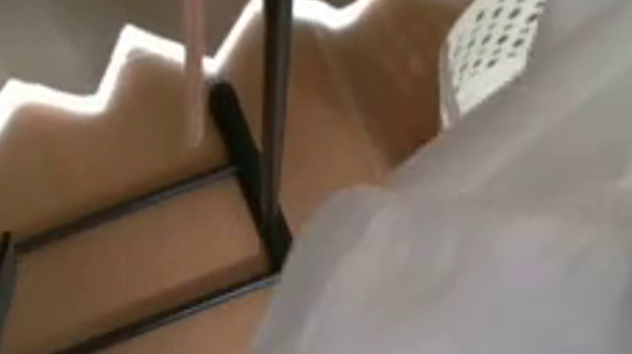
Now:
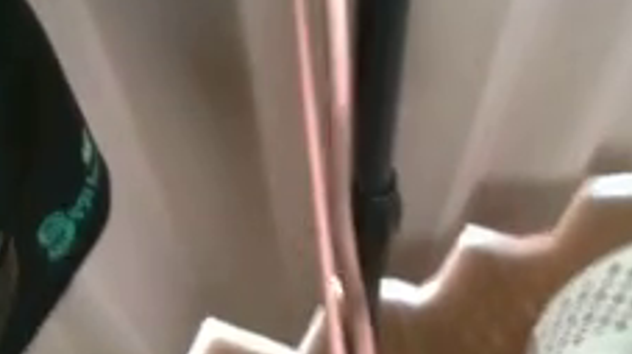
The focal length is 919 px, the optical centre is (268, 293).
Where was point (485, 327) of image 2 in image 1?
[405, 55]
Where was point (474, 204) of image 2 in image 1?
out of view
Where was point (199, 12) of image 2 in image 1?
out of view
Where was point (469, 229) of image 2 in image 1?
out of view
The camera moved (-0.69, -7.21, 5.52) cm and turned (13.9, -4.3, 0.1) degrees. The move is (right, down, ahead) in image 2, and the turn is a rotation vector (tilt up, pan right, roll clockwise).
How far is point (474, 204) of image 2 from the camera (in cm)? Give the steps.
Match in image 1: out of view, so can't triangulate
Depth: about 119.0 cm
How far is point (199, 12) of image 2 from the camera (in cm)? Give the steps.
Match in image 1: out of view, so can't triangulate
Depth: about 65.6 cm
